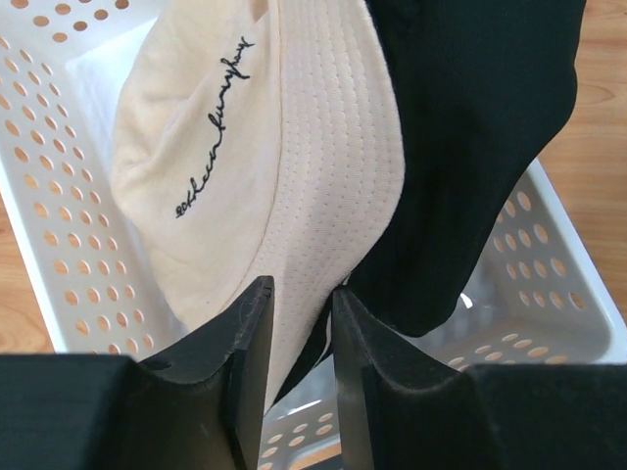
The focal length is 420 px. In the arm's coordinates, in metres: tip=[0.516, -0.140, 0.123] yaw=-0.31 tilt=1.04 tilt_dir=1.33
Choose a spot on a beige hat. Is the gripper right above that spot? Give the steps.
Beige hat: at (315, 159)
Going straight down, the gripper lands at: (302, 291)
Error right in the picture ~ 0.006 m
Error up in the picture ~ 0.040 m
Picture right, in the arm's axes = (cos(yaw), sin(yaw)) = (cos(-0.31), sin(-0.31)) = (0.952, -0.305)
Picture up, in the arm's axes = (-sin(yaw), cos(yaw)) = (0.305, 0.952)
Move = error right * picture right + error up * picture up = 0.006 * (0.952, -0.305) + 0.040 * (0.305, 0.952) = (0.018, 0.036) m
New position = tip + move = (0.516, -0.140) + (0.018, 0.036) = (0.534, -0.104) m
Length of the move = sqrt(0.018**2 + 0.036**2) = 0.040 m
Lined up (within 0.02 m)? 0.040 >= 0.02, so no
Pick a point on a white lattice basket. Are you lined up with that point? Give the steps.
White lattice basket: at (44, 53)
Going straight down, the gripper lands at: (302, 291)
Error right in the picture ~ -0.163 m
Error up in the picture ~ 0.137 m
Picture right, in the arm's axes = (cos(yaw), sin(yaw)) = (cos(-0.31), sin(-0.31)) = (0.952, -0.305)
Picture up, in the arm's axes = (-sin(yaw), cos(yaw)) = (0.305, 0.952)
Move = error right * picture right + error up * picture up = -0.163 * (0.952, -0.305) + 0.137 * (0.305, 0.952) = (-0.113, 0.180) m
New position = tip + move = (0.516, -0.140) + (-0.113, 0.180) = (0.403, 0.040) m
Length of the move = sqrt((-0.113)**2 + 0.180**2) = 0.213 m
Lined up (within 0.02 m)? 0.213 >= 0.02, so no
